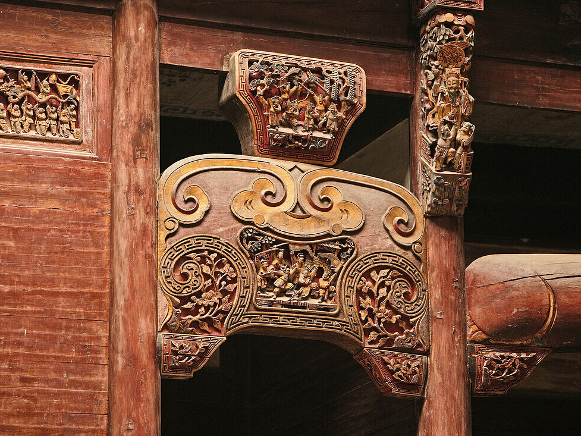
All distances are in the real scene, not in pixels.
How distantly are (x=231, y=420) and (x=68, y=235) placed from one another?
5.23 meters

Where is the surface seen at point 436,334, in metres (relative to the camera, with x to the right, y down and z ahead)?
(0.84, 0.67, 11.90)

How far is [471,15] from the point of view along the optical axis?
1232 cm

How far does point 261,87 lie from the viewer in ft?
38.3

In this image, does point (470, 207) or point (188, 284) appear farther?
point (470, 207)

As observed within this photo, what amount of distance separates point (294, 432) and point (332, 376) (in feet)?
3.35

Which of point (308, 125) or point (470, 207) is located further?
point (470, 207)

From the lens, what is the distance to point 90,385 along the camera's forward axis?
416 inches

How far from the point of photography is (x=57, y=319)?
34.8 feet

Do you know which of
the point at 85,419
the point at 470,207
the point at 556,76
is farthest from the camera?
the point at 470,207

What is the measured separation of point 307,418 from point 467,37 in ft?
11.5

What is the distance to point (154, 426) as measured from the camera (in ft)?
34.6

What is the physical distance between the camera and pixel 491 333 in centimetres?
1199

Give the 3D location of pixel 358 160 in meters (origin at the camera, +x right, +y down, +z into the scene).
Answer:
(0.51, -0.43, 15.48)

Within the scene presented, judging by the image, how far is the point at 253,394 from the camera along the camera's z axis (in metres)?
15.9

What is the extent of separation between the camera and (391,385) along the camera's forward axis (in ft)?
38.2

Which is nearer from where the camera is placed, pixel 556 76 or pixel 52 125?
pixel 52 125

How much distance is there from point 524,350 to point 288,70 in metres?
2.15

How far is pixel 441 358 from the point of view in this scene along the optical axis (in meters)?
11.8

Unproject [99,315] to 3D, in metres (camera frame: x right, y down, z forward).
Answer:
(-1.00, 0.51, 10.77)

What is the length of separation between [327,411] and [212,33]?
3268mm

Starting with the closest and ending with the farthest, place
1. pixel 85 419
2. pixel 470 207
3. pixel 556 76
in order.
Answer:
pixel 85 419, pixel 556 76, pixel 470 207

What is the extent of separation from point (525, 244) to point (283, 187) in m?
5.27
